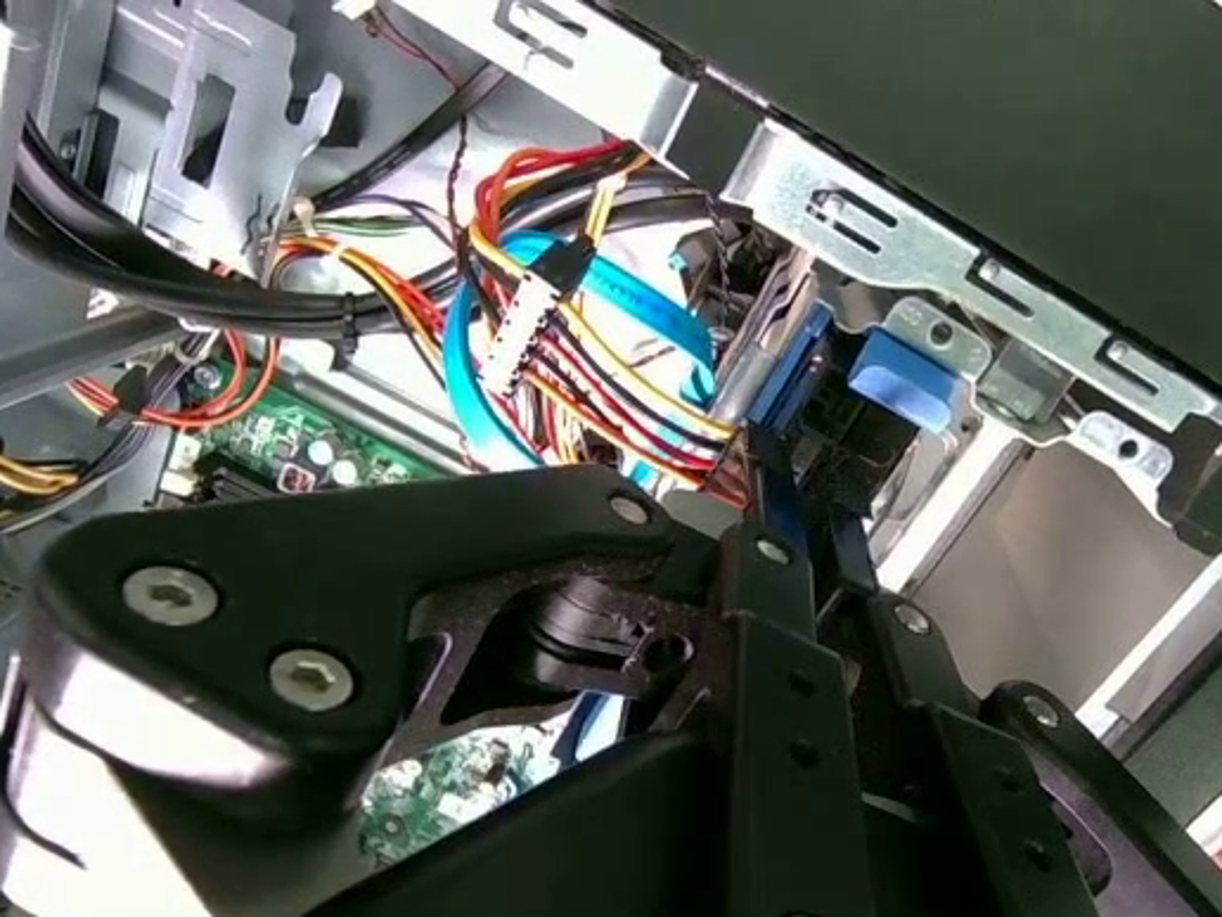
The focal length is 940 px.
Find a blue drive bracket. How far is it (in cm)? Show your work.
Pixel: (894, 377)
Edge pixels: (860, 356), (951, 406)
Span in pixels = √((951 − 860)² + (406 − 356)²) = 104 px
True span ≈ 1.6 cm
Distance from the camera = focal length × true span / span in pixels = 940 × 1.6 / 104 = 14.5 cm
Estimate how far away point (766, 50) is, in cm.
11.7
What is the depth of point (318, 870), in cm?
6.8
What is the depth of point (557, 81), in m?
0.12
